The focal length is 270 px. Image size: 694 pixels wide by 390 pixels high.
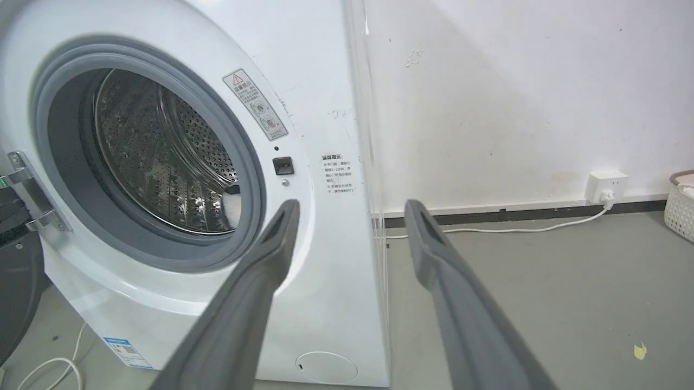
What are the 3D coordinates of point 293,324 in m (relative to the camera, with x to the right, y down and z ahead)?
(-0.093, 0.191, 0.452)

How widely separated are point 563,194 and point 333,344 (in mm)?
886

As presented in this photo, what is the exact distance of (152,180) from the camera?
1.846 feet

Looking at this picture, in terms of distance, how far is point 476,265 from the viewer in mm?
760

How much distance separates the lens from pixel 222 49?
0.275 m

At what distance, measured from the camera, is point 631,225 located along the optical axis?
81.0cm

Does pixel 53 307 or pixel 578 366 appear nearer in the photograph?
pixel 578 366

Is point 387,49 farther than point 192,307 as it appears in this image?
Yes

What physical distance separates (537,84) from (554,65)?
0.059 m

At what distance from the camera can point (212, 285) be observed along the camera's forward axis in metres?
0.454

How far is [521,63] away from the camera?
69.2cm

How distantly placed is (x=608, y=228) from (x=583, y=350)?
491 millimetres

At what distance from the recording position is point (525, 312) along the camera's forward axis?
627 mm

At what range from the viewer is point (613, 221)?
0.832 m

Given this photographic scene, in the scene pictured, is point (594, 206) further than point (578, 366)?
Yes

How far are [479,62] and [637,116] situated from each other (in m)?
0.508

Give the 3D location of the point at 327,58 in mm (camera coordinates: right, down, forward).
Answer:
(-19, -147, 252)

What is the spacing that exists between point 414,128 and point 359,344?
623 mm

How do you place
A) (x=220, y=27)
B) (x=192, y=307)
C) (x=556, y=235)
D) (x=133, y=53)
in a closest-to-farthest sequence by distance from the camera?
(x=220, y=27)
(x=133, y=53)
(x=192, y=307)
(x=556, y=235)

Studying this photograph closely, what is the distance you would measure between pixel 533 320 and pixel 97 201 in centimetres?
92.2

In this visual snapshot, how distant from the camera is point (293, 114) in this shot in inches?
11.00

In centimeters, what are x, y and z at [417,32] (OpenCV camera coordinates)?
(18.3, -47.6, 69.3)

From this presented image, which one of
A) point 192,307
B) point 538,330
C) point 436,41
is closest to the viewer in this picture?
point 192,307
